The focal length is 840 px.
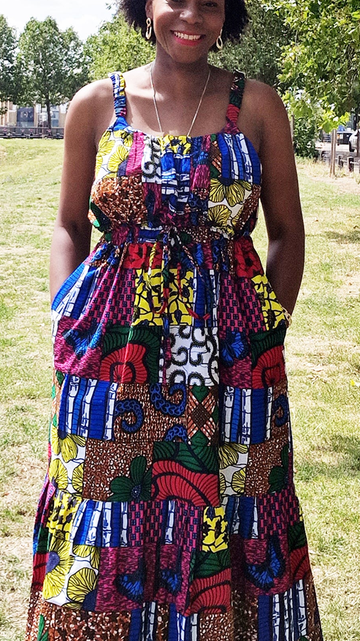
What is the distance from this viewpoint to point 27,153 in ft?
151

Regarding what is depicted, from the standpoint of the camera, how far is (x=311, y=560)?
4171mm

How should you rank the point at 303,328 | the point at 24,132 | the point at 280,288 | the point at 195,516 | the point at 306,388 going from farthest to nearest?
the point at 24,132 → the point at 303,328 → the point at 306,388 → the point at 280,288 → the point at 195,516

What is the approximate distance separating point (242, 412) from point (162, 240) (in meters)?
0.53

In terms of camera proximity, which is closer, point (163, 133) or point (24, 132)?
point (163, 133)

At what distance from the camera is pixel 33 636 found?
2.47m

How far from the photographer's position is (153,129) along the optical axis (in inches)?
97.6

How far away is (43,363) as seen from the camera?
7.89 meters

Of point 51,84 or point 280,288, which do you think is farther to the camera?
point 51,84

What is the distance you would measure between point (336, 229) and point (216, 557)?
13.7m

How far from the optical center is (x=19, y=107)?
77212mm

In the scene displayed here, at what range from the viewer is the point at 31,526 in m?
4.53

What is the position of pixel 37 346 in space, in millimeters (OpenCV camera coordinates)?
(-1447, 260, 8535)

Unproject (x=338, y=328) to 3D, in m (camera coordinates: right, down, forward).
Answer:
(1.73, 0.09, 9.22)

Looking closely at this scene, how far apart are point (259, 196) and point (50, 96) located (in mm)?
71801

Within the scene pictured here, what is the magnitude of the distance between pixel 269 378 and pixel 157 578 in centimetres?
64

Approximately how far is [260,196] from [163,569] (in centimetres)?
115

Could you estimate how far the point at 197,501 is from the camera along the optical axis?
229 centimetres

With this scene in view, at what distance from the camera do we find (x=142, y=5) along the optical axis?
8.85 feet

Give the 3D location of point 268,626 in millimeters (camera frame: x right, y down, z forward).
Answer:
(254, 876, 2416)

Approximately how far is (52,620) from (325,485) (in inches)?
120

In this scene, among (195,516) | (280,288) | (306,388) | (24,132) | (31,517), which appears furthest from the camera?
(24,132)
